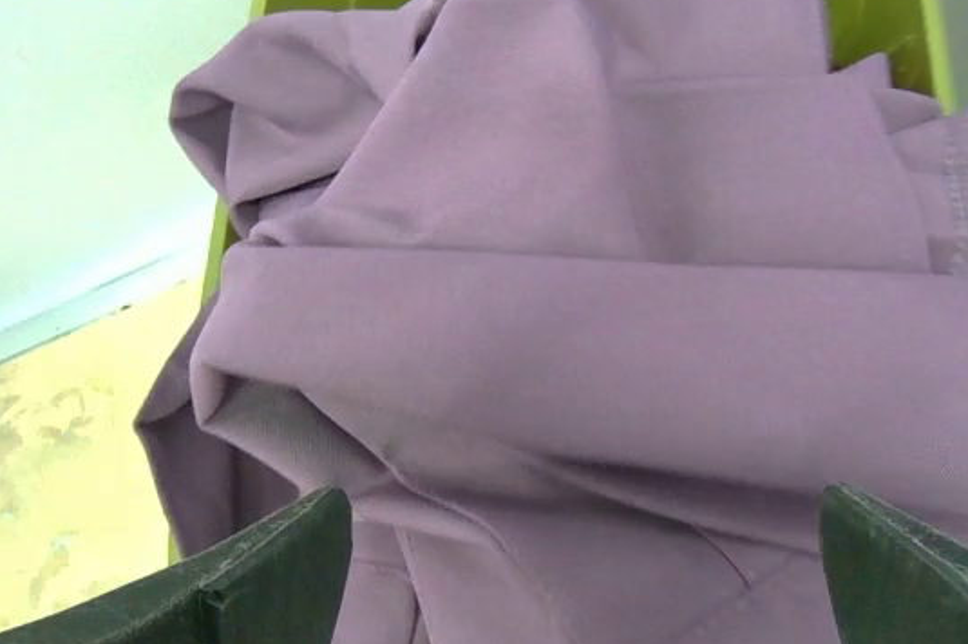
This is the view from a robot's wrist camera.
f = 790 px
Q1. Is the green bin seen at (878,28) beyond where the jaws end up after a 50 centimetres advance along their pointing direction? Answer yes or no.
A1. no

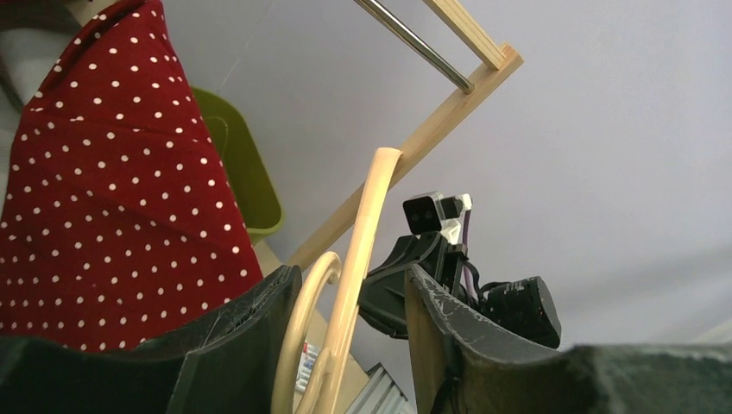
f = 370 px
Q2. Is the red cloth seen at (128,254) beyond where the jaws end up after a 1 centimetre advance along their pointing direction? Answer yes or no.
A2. yes

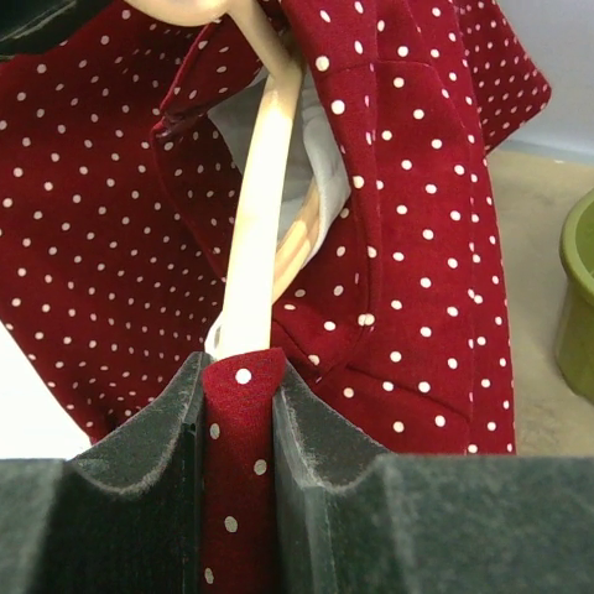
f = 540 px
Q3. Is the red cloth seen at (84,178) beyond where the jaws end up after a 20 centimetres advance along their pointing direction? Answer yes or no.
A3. no

